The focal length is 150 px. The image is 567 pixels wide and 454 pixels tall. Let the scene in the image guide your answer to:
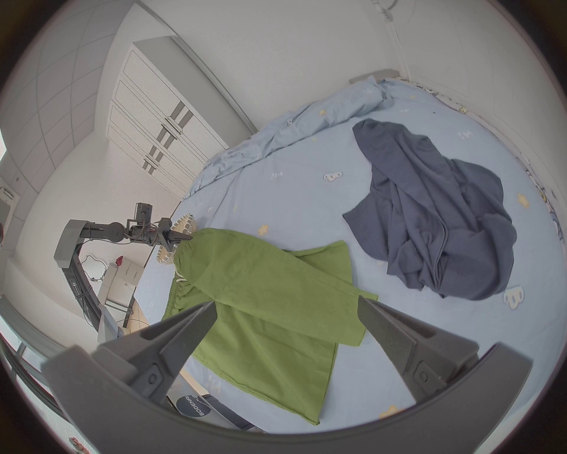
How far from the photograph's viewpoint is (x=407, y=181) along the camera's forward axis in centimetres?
23.8

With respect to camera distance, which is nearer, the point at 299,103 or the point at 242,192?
the point at 242,192

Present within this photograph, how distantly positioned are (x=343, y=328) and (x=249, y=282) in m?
0.20

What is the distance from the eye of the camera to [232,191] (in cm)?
68.3

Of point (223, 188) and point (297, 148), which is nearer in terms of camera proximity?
point (297, 148)

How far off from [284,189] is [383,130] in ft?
1.10

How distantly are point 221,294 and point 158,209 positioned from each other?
280.3 cm

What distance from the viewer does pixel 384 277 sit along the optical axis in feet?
0.65

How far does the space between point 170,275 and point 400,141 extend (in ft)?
3.14

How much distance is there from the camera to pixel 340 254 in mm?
250

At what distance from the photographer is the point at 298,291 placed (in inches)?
9.37

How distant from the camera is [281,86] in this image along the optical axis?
116.3 centimetres

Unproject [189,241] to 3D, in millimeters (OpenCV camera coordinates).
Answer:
(-279, 41, 413)

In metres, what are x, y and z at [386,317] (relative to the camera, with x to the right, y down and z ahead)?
(0.051, 0.044, 0.060)

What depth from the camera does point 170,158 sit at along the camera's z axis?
1.51m

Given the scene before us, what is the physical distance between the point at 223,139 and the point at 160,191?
1639 millimetres

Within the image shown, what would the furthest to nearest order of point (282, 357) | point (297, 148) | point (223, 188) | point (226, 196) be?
point (223, 188) > point (226, 196) > point (297, 148) > point (282, 357)

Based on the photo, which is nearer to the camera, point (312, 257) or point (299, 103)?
point (312, 257)

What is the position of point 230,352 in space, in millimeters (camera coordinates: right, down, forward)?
(-102, 241, 235)

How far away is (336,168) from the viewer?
15.56 inches

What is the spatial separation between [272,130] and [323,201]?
24.61 inches

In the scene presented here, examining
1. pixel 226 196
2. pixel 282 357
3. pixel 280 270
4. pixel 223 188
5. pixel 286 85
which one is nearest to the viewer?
pixel 282 357

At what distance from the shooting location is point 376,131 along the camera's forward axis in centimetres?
33.9
